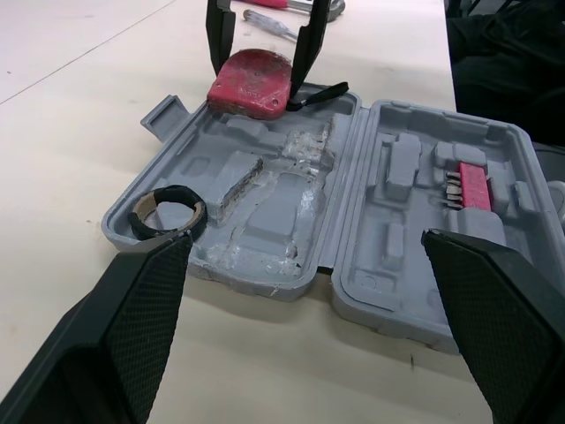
1. How far does the camera sit from the spot at (514, 150)?
10.1 inches.
2. How far does the camera sit from the spot at (94, 178)?
9.4 inches.
3. How far does the camera sit from the spot at (492, 140)?
10.5 inches.
4. How far does the camera sit from the spot at (274, 314)?
6.7 inches.
5. How far does the camera sit from the spot at (450, 298)?
3.5 inches.
6. How far does the camera sit from the spot at (98, 254)?
7.6 inches.
7. From the camera, how far is the spot at (306, 272)?
6.7 inches.
8. I'd like to know the distance between the spot at (450, 298) and the spot at (274, 314).
3.8 inches.
